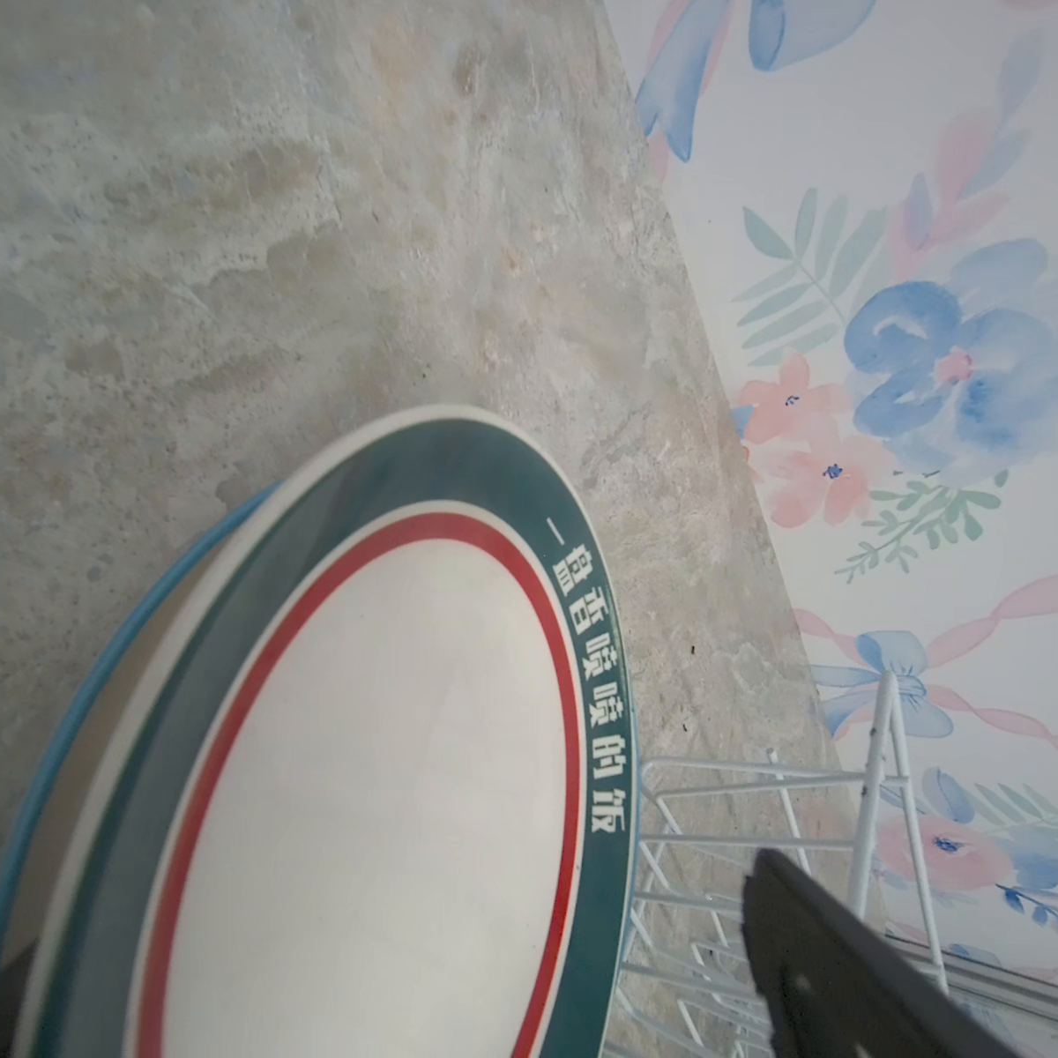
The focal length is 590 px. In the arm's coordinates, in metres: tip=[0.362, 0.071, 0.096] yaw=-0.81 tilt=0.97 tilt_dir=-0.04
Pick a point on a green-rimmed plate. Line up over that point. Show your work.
Green-rimmed plate: pixel (451, 850)
Where the gripper would land: (210, 793)
Gap right in the picture ≈ 0.057 m
Gap up in the picture ≈ -0.020 m
Picture right, in the arm's axes = (cos(yaw), sin(yaw)) = (cos(-0.81), sin(-0.81)) = (0.689, -0.724)
Picture up, in the arm's axes = (-sin(yaw), cos(yaw)) = (0.724, 0.689)
Move = gap right × picture right + gap up × picture up = 0.057 × (0.689, -0.724) + (-0.020) × (0.724, 0.689) = (0.025, -0.055) m
Target = tip + move = (0.362, 0.071) + (0.025, -0.055) = (0.387, 0.016) m
Distance to move = √(0.025² + (-0.055)²) = 0.060 m
Lined up before moving (within 0.02 m)? 0.060 ≥ 0.02, so no
